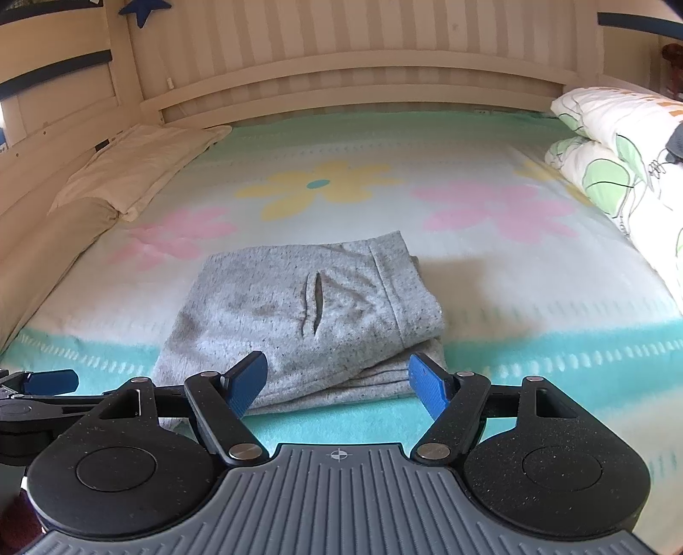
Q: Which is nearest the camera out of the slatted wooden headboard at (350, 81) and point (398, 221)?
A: point (398, 221)
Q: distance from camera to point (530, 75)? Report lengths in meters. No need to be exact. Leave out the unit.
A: 0.89
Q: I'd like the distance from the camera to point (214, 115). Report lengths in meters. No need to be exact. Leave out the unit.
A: 1.11
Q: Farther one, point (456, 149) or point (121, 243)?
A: point (456, 149)
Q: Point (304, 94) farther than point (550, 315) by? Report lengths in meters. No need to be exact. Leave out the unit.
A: 0.70
